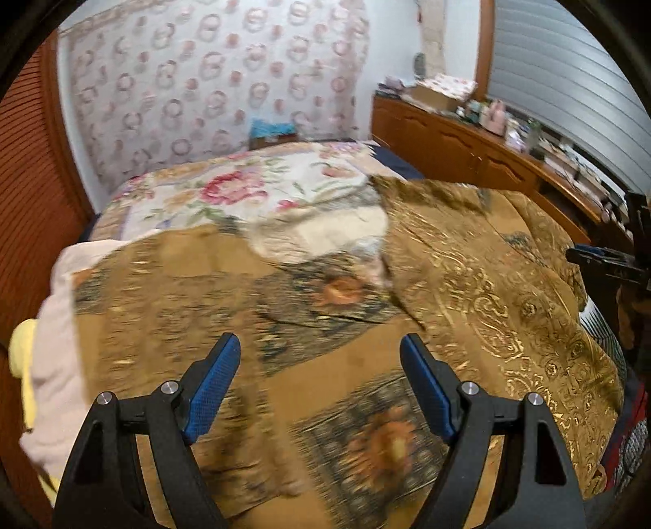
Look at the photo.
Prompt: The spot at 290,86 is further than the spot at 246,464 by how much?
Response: Around 131.5 cm deeper.

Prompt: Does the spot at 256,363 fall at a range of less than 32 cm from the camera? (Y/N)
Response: Y.

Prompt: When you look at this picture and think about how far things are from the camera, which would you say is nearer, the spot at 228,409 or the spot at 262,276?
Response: Should be the spot at 228,409.

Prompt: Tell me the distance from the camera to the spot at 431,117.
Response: 125.9 cm from the camera.

